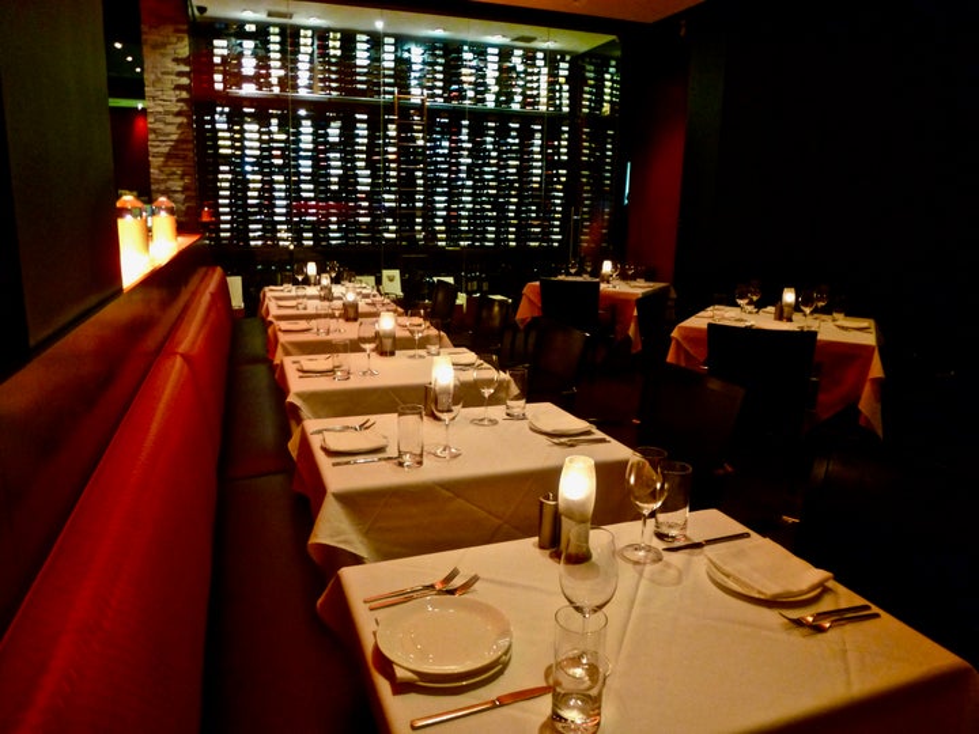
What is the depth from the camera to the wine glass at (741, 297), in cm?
516.8
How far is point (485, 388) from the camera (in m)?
2.572
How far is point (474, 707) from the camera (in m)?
1.073
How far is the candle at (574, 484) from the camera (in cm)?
150.5
